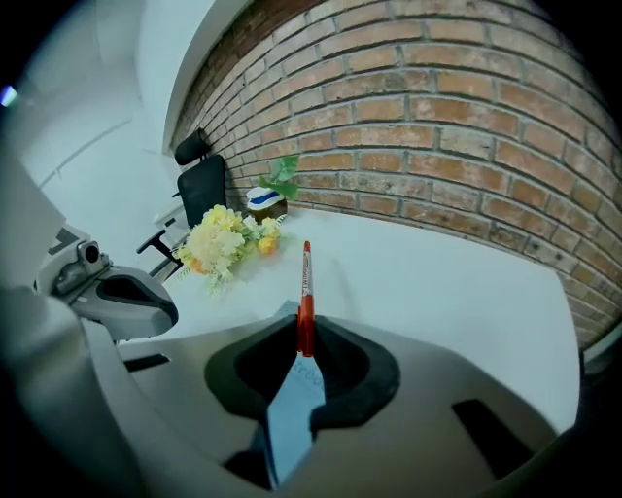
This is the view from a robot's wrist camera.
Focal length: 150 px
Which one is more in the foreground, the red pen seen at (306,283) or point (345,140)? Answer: red pen seen at (306,283)
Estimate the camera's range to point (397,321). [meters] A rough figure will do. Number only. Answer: 0.14
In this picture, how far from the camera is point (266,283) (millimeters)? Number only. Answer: 225
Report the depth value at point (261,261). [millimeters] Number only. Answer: 268
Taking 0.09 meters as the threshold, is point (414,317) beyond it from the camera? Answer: Yep
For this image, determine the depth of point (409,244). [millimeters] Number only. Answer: 222
